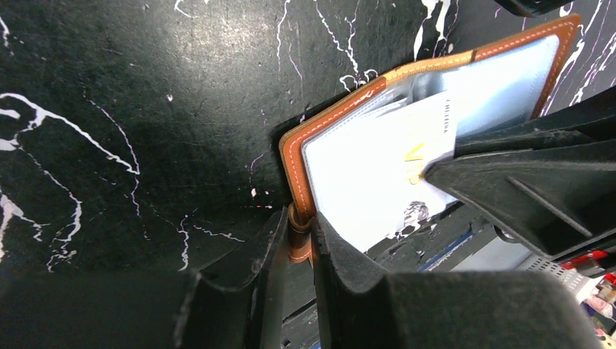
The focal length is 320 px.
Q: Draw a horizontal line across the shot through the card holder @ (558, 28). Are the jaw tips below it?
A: yes
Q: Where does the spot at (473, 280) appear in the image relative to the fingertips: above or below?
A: below
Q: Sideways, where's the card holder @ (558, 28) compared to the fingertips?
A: 13.4 cm right
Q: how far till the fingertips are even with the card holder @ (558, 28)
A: about 7.8 cm
